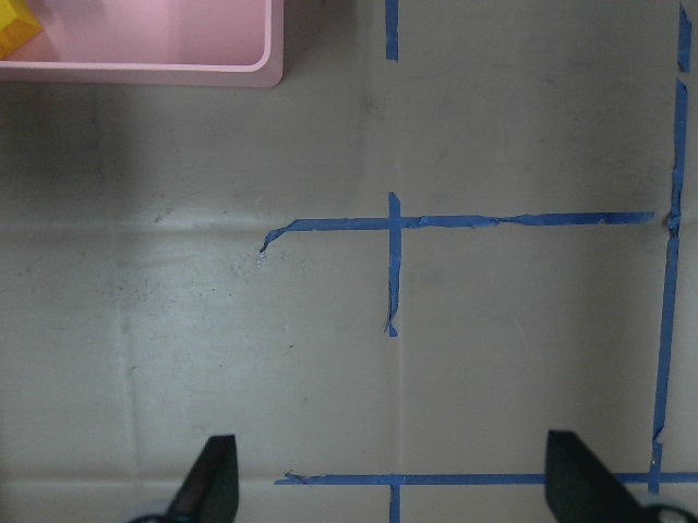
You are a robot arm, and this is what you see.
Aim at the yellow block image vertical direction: Up
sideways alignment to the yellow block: Left: 27 centimetres
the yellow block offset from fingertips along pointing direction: 25 centimetres
